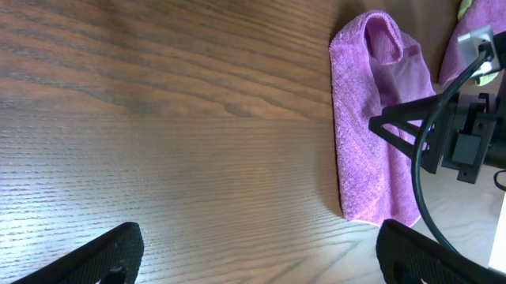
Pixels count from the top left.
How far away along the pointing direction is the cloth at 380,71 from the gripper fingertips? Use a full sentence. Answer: Depth-wise, along the approach, the cloth at 380,71 lies in front of the fingers by 26.1 centimeters.
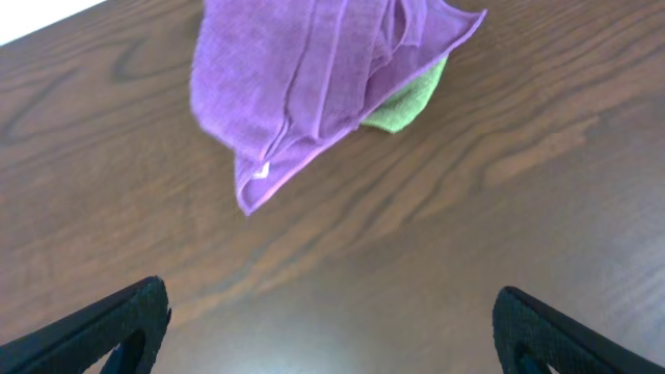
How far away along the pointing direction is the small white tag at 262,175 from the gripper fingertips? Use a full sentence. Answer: Depth-wise, along the approach, the small white tag at 262,175 lies in front of the fingers by 20.7 centimeters.
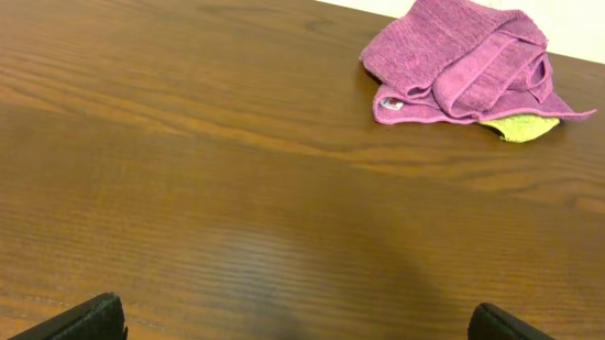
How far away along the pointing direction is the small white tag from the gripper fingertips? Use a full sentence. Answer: Depth-wise, along the approach, the small white tag lies in front of the fingers by 31.0 centimeters.
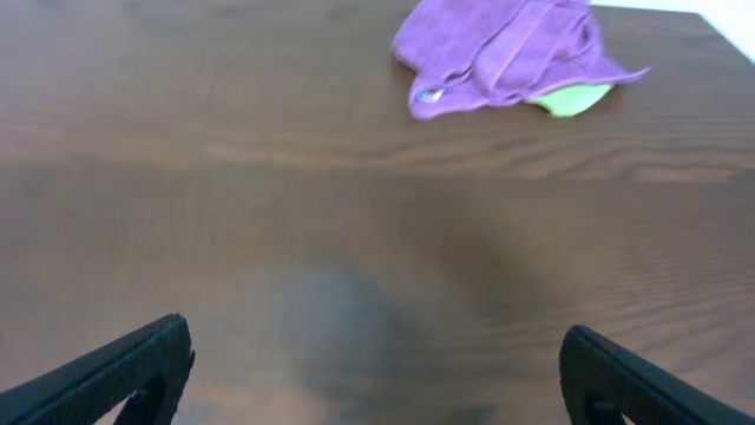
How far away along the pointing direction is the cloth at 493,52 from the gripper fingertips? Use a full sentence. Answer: Depth-wise, along the approach, the cloth at 493,52 lies in front of the fingers by 34.9 centimeters.
